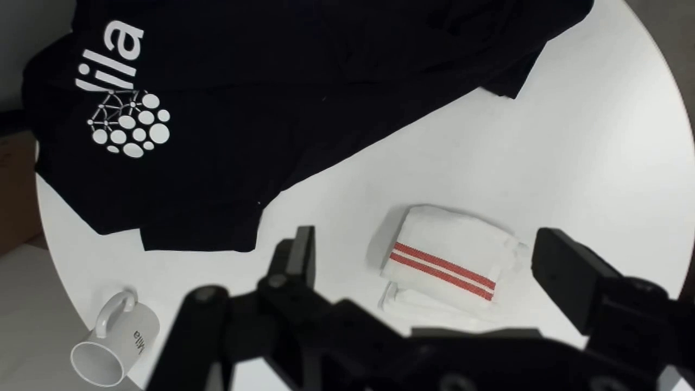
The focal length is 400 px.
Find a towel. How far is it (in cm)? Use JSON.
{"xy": [457, 259], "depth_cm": 51.8}
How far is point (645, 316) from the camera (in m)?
0.099
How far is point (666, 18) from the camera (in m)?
1.143
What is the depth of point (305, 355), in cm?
10.1
